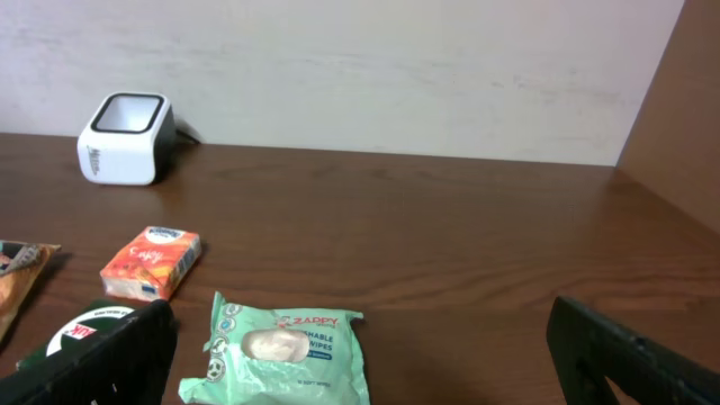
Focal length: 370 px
Along the horizontal axis of the image, is the orange-printed packet @ <143, 273> left or right of the pale green wipes pack @ <311, 376>?
Left.
Judging by the image, which way, down or up, should the pale green wipes pack @ <311, 376> go to reach the orange-printed packet @ <143, 273>?
Up.
Can you tell me whether moving the gripper 20 centimetres forward would bring its fingertips beyond the pale green wipes pack @ <311, 376>? (Y/N)
Y.
